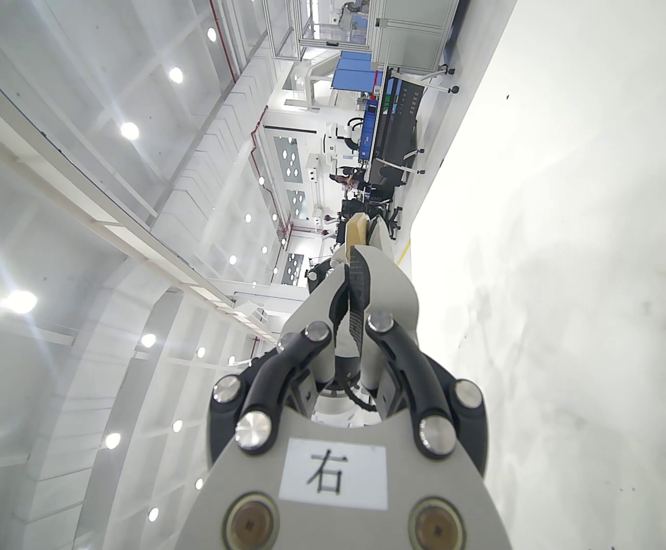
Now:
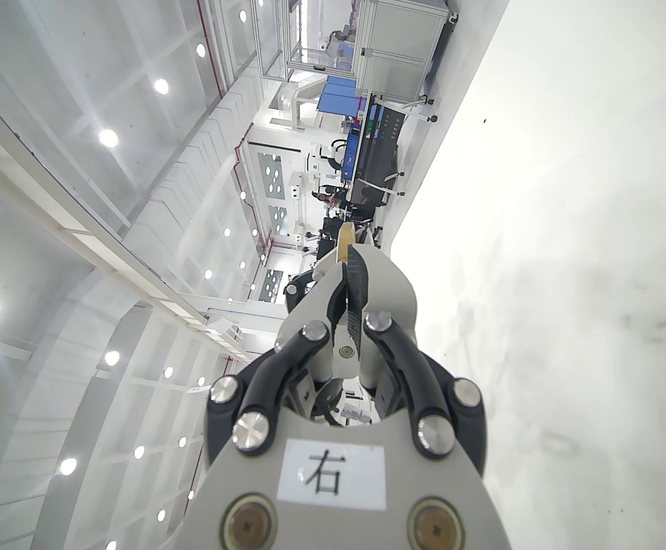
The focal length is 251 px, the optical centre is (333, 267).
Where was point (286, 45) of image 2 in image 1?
[297, 22]
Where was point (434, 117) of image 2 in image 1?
[455, 88]
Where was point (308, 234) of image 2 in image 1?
[327, 217]
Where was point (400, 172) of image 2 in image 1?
[420, 148]
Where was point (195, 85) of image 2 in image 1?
[209, 71]
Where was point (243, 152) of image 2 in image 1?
[260, 136]
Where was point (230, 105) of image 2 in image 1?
[244, 89]
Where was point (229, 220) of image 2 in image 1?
[249, 206]
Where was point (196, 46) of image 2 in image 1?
[207, 30]
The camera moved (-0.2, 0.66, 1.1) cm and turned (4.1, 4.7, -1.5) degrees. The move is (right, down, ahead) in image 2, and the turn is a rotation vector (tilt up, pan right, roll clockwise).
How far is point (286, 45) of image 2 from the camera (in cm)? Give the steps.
Match in image 1: (297, 22)
Lens distortion: too large to triangulate
Estimated depth ≈ 309.9 cm
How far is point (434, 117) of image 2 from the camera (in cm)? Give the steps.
Match in image 1: (455, 88)
Lens distortion: too large to triangulate
Estimated depth ≈ 249.2 cm
